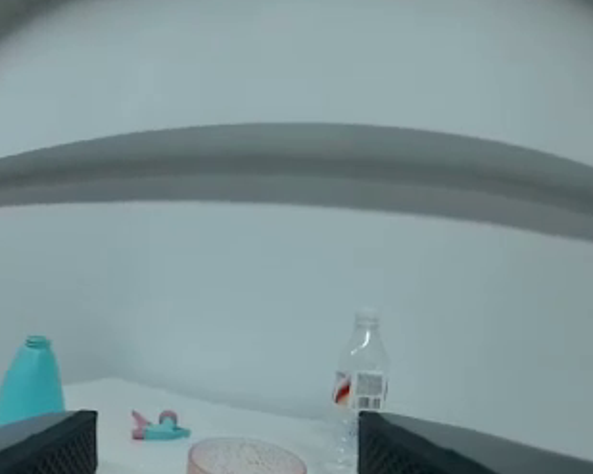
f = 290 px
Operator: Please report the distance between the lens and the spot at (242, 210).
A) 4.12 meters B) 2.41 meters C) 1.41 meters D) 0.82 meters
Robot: D
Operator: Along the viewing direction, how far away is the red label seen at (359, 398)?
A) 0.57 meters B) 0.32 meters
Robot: B
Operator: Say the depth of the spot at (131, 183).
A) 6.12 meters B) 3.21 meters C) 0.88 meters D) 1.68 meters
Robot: C
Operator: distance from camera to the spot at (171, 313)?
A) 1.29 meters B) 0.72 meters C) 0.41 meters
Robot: B
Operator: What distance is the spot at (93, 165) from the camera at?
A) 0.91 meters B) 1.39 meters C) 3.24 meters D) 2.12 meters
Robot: A
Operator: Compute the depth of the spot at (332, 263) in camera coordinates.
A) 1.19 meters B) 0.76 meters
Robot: B
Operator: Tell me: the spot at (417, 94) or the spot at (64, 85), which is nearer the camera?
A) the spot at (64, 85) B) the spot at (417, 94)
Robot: B
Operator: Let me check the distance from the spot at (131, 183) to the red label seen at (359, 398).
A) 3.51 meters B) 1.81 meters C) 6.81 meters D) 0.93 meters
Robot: D
